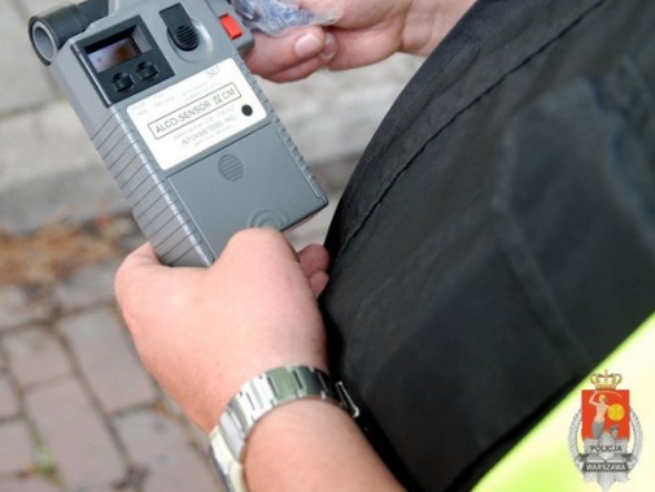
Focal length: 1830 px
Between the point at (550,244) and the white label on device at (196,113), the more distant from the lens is the white label on device at (196,113).
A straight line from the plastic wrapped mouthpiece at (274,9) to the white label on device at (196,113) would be 10 cm long.
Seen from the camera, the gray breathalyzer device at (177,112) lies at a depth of 81 cm.
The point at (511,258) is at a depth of 64 cm.
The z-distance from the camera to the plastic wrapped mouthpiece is 88 cm.
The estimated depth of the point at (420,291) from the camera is 67 cm.
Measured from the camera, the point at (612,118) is 62 cm away.
